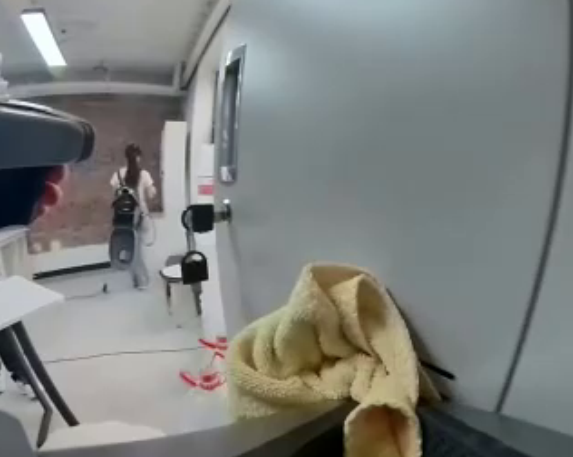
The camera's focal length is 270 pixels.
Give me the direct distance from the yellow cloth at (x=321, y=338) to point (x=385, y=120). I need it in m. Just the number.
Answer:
0.091
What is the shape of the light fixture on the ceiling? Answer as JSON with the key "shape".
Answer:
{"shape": "rectangular"}
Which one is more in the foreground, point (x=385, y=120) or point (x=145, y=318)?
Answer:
point (x=385, y=120)
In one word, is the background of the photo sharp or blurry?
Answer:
Blurry
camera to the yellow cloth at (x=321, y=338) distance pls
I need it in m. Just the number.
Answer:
0.110
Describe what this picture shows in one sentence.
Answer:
A crumpled yellow cloth lies in front of a large grey door, while a person with a dark ponytail stands in the white-floored room beyond, facing a brownish wall.
